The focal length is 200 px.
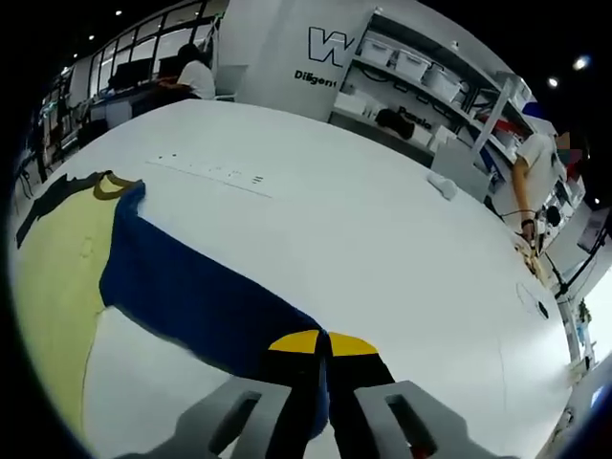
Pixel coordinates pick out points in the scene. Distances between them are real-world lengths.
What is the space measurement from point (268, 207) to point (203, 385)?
232 millimetres

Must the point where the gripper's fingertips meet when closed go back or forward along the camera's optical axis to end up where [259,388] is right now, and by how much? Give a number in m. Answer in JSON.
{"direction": "back", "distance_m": 0.074}

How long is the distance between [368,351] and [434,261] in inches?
11.39

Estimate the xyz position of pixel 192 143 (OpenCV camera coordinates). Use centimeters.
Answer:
(-27.9, -21.4, 35.0)

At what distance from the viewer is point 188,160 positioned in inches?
11.97

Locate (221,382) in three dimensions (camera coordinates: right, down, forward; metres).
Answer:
(-0.077, 0.115, 0.118)

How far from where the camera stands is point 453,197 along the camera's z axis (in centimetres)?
57.2

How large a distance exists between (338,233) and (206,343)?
21.4cm

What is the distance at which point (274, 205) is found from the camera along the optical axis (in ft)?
0.930

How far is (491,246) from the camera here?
1.548ft

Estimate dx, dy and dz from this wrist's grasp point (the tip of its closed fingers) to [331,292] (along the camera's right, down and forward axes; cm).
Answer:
(0.4, 0.1, 8.5)

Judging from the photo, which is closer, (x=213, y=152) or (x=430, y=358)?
(x=430, y=358)

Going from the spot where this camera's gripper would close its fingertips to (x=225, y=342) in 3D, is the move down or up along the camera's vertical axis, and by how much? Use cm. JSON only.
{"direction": "down", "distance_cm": 2.5}

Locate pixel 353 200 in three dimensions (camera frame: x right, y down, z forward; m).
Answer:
(0.064, -0.071, 0.355)

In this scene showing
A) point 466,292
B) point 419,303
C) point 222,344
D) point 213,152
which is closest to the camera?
point 222,344

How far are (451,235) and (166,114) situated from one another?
3.219ft

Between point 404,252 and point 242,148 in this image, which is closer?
point 404,252

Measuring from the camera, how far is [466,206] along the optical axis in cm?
63.1

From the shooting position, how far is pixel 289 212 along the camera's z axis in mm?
280

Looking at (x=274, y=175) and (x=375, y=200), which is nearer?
(x=274, y=175)

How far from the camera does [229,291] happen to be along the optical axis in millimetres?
135

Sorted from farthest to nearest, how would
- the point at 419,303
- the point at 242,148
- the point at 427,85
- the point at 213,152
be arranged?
the point at 427,85
the point at 242,148
the point at 213,152
the point at 419,303

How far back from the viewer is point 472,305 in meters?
0.262

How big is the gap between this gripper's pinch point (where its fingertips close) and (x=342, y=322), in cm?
7.0

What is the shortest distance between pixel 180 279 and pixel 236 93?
2068 millimetres

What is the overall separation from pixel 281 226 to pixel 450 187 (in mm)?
609

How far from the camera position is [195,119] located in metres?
0.467
